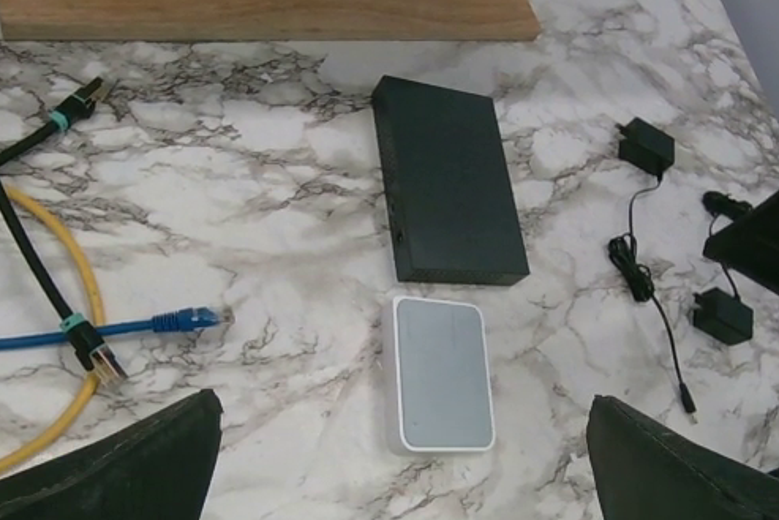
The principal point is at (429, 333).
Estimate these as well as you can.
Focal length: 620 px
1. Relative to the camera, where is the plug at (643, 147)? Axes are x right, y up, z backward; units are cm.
20.4, 17.6, -58.5
